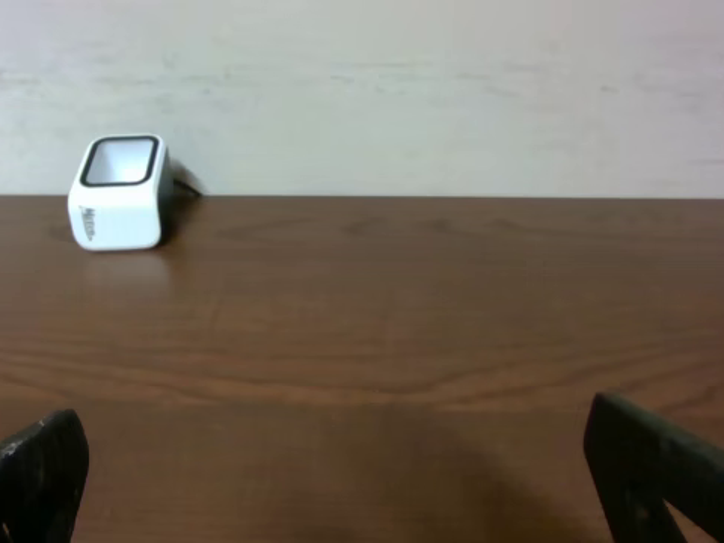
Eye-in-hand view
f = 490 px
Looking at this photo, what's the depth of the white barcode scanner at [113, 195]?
I'd say 46.4 centimetres.
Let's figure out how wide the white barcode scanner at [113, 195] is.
I'd estimate 8.6 centimetres.
